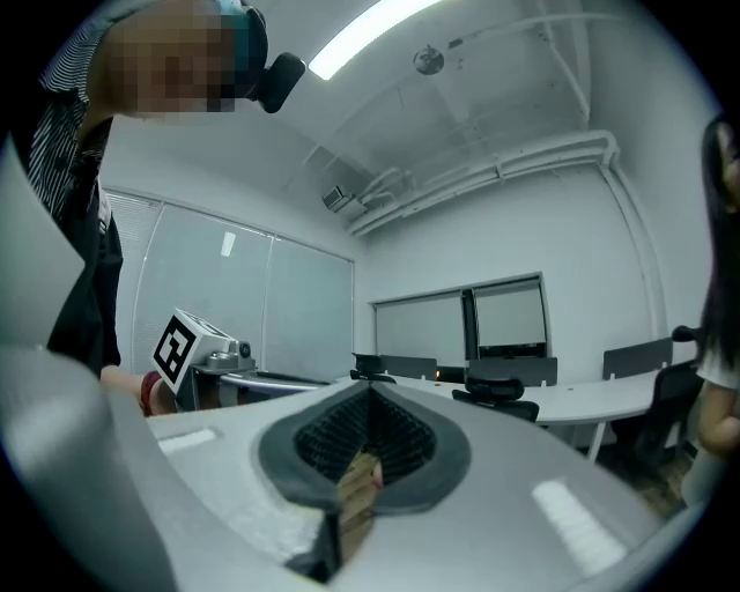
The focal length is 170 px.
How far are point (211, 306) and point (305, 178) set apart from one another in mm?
2033

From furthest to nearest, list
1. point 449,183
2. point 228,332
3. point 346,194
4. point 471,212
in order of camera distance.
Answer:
1. point 346,194
2. point 471,212
3. point 449,183
4. point 228,332

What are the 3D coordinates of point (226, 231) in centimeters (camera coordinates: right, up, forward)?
(-143.1, 60.0, 138.3)

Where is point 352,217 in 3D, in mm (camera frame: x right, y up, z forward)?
(-290, 1170, 2606)

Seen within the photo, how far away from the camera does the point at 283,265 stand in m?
1.80

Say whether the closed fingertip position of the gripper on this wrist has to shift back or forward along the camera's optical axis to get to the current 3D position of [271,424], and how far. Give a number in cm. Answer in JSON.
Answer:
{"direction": "back", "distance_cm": 5.0}

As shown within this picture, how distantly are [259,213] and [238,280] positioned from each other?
80.1cm

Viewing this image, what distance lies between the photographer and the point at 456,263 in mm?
1835

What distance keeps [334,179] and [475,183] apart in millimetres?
2062

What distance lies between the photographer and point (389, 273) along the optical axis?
247.8 cm

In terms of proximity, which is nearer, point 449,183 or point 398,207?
point 449,183

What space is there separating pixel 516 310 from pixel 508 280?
12.62 inches

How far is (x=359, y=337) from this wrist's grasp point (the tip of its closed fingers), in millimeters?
2399

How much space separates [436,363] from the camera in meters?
1.75

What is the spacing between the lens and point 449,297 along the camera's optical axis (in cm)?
196.2

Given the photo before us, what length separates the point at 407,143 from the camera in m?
1.96

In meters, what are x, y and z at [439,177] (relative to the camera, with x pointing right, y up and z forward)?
(0.759, 1.257, 1.629)

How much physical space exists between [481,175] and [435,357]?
6.963ft

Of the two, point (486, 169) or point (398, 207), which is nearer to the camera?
point (486, 169)

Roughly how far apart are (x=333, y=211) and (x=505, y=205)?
7.384 ft

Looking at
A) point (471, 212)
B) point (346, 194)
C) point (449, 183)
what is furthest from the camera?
point (346, 194)

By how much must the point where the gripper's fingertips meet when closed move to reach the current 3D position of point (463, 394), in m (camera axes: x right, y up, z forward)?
(0.559, -0.560, 0.773)

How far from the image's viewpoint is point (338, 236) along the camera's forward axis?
2.44 m

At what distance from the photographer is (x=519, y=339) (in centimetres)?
140.3

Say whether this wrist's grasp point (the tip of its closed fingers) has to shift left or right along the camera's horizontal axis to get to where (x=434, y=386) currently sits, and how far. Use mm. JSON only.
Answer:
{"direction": "right", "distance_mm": 641}

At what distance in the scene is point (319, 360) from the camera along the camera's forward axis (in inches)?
75.96

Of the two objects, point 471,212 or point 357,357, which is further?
point 471,212
